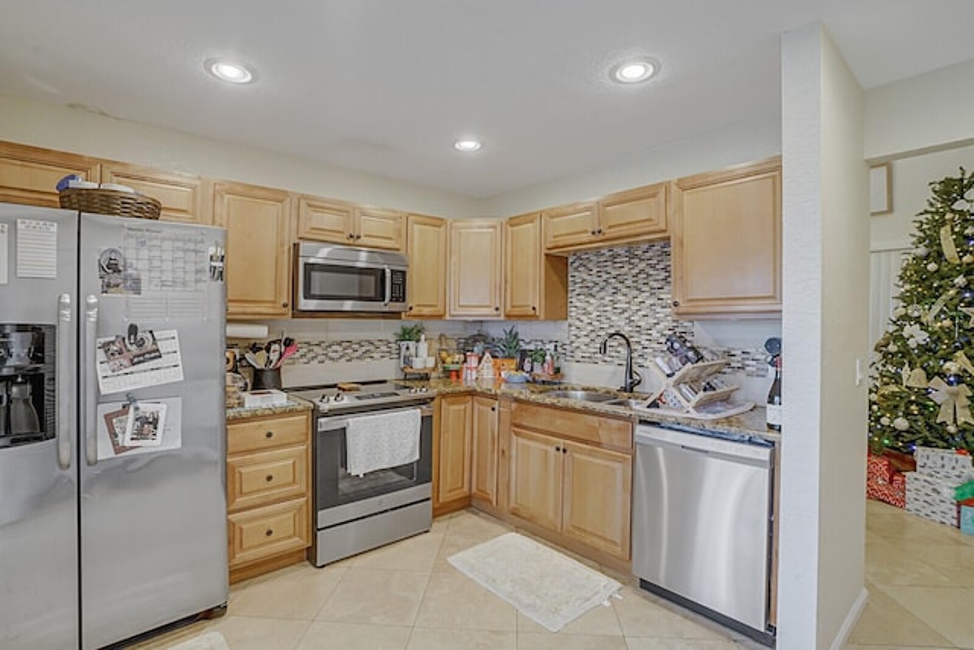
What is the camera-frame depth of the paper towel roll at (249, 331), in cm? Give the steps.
Edge pixels: (226, 330), (268, 331)
Real span parallel to the image plane ≈ 25.1 cm
Span in the image = √((268 - 226)² + (331 - 330)²) = 42 px
Focal length ≈ 490 px
Distance = focal length · real span / span in the image = 490 · 25.1 / 42 = 292.8 cm
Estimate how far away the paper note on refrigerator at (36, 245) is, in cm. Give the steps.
Edge pixels: (36, 219), (36, 278)
Real span parallel to the image plane ≈ 21.3 cm
Span in the image = 278 - 219 = 59 px
Distance = focal length · real span / span in the image = 490 · 21.3 / 59 = 176.9 cm
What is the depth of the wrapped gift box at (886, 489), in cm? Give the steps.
Edge pixels: (866, 491), (905, 491)
Real span parallel to the image plane ≈ 29.1 cm
Span in the image = 905 - 866 = 39 px
Distance = focal length · real span / span in the image = 490 · 29.1 / 39 = 365.6 cm
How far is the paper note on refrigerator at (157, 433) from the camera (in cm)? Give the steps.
Edge pixels: (96, 432), (181, 425)
Real span parallel to the image plane ≈ 33.9 cm
Span in the image = √((181 - 96)² + (432 - 425)²) = 85 px
Distance = focal length · real span / span in the image = 490 · 33.9 / 85 = 195.4 cm
